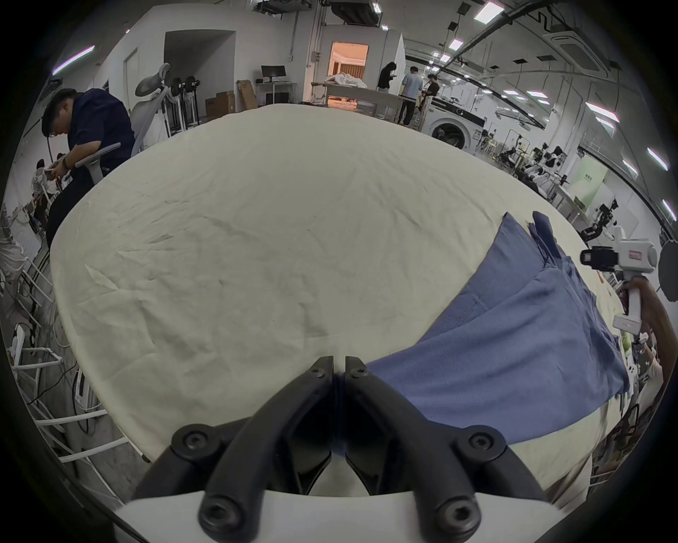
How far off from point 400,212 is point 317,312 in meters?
0.164

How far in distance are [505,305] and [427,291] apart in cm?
10.4

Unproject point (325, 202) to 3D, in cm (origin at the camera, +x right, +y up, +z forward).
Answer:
(-1.6, 7.8, 21.6)

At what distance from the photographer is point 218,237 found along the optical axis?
16.2cm

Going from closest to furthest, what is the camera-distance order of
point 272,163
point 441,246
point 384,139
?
1. point 441,246
2. point 272,163
3. point 384,139

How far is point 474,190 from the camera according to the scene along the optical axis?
360 mm

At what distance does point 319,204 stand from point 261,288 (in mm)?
118

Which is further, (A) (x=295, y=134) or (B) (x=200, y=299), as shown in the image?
(A) (x=295, y=134)

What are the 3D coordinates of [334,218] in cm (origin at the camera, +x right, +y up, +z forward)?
(-0.5, 5.5, 20.1)

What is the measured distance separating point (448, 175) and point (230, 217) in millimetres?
441

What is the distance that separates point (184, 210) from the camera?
177mm

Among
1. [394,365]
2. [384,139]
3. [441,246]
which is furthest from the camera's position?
[384,139]

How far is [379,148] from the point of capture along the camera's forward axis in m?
0.397

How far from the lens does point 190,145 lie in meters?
0.312

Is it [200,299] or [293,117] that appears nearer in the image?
[200,299]

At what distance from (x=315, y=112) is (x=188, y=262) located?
809mm

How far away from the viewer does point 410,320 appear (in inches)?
5.66

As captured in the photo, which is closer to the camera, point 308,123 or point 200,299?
point 200,299

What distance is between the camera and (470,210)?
0.287m

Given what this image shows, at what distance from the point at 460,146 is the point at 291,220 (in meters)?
2.246

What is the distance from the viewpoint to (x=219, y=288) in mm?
132

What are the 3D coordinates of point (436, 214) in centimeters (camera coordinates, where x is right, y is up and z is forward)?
(13.2, 7.8, 24.6)

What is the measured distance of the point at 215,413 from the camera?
8.3 cm
